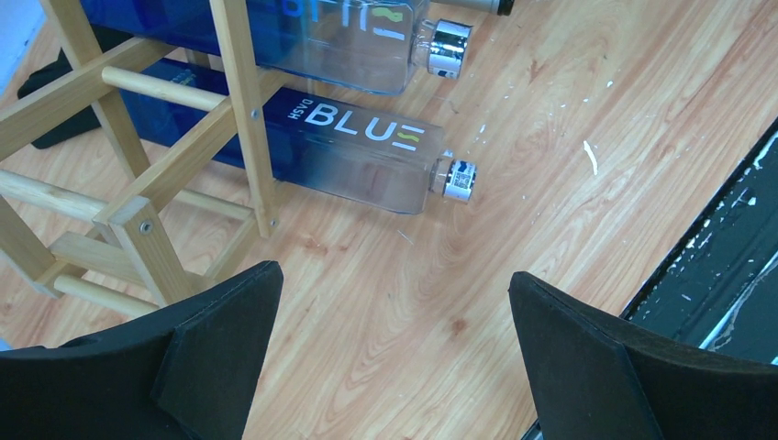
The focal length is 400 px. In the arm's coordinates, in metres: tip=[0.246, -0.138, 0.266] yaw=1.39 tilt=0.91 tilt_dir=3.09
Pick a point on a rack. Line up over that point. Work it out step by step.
Rack: at (144, 254)
Spot straight below the gripper: (438, 249)
Error right in the picture ≈ -0.133 m
Error up in the picture ≈ 0.002 m
Picture right, in the arm's axes = (cos(yaw), sin(yaw)) = (cos(1.39), sin(1.39)) = (0.180, 0.984)
Picture up, in the arm's axes = (-sin(yaw), cos(yaw)) = (-0.984, 0.180)
Move = error right × picture right + error up × picture up = -0.133 × (0.180, 0.984) + 0.002 × (-0.984, 0.180) = (-0.026, -0.131) m
Target = tip + move = (0.246, -0.138) + (-0.026, -0.131) = (0.220, -0.269) m
Length of the move = √((-0.026)² + (-0.131)²) = 0.134 m
Lined up already (within 0.02 m)? 0.134 ≥ 0.02, so no
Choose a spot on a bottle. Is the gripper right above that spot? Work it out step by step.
Bottle: at (350, 43)
Spot straight below the gripper: (438, 249)
Error right in the picture ≈ -0.046 m
Error up in the picture ≈ 0.134 m
Picture right, in the arm's axes = (cos(yaw), sin(yaw)) = (cos(1.39), sin(1.39)) = (0.180, 0.984)
Picture up, in the arm's axes = (-sin(yaw), cos(yaw)) = (-0.984, 0.180)
Move = error right × picture right + error up × picture up = -0.046 × (0.180, 0.984) + 0.134 × (-0.984, 0.180) = (-0.140, -0.021) m
Target = tip + move = (0.246, -0.138) + (-0.140, -0.021) = (0.106, -0.159) m
Length of the move = √((-0.140)² + (-0.021)²) = 0.142 m
Lined up (within 0.02 m)? 0.142 ≥ 0.02, so no
